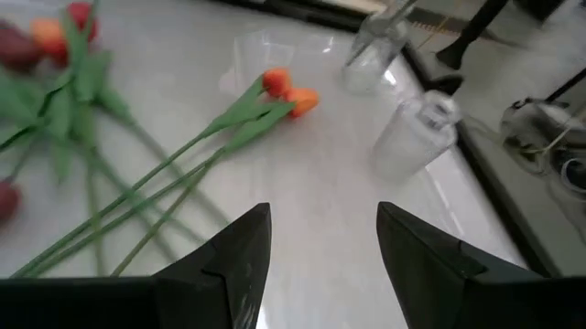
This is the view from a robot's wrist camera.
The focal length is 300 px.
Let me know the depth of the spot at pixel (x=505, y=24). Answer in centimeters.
407.6 cm
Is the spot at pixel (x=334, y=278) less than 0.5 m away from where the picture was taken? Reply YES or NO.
YES
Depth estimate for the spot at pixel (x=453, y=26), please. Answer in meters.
3.398 m
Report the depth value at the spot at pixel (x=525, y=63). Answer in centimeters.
342.2 cm
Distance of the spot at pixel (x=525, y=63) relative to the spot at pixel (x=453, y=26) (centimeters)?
95.2 cm
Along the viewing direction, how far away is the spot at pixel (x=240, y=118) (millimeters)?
323 mm
